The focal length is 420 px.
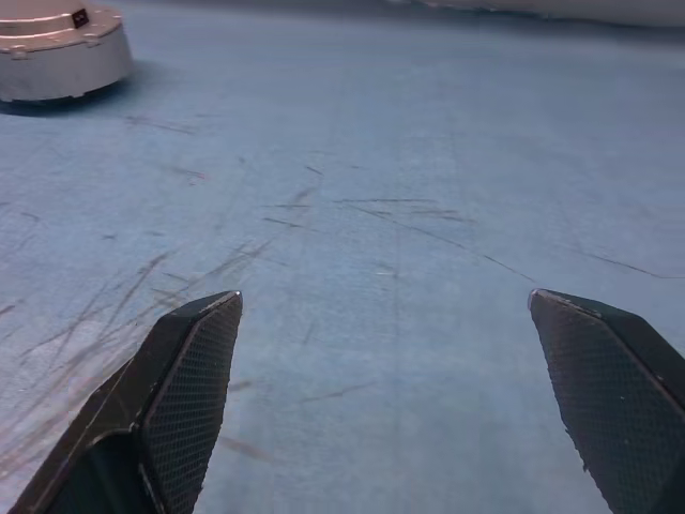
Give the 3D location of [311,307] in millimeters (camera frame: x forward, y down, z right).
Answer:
(153, 17, -9)

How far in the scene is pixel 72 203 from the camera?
0.194 meters

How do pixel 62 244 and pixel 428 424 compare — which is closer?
pixel 428 424

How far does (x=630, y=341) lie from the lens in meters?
0.071

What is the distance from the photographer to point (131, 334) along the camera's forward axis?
143mm

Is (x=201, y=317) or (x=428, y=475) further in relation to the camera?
(x=428, y=475)

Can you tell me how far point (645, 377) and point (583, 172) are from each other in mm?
192

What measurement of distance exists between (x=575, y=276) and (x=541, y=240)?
23 millimetres

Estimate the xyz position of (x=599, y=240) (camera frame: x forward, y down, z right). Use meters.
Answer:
(0.185, -0.008, 0.116)

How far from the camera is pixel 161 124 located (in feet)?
0.825

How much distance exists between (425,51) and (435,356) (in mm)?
314

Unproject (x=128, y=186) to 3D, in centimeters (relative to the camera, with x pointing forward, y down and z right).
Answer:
(20.5, -3.5, -10.1)

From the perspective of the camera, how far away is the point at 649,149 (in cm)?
24.7

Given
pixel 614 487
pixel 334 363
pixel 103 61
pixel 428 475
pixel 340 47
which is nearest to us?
pixel 614 487

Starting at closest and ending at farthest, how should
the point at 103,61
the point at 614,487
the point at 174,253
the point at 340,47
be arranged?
the point at 614,487, the point at 174,253, the point at 103,61, the point at 340,47

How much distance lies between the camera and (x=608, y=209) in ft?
0.662

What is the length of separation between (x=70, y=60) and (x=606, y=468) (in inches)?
11.91

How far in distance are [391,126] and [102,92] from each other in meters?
0.195

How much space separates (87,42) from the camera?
24.3 cm

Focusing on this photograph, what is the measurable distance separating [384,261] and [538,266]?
0.063 metres

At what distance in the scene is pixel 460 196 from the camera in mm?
206

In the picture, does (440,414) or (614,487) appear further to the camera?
(440,414)

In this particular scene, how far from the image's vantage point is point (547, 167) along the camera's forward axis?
0.749 feet
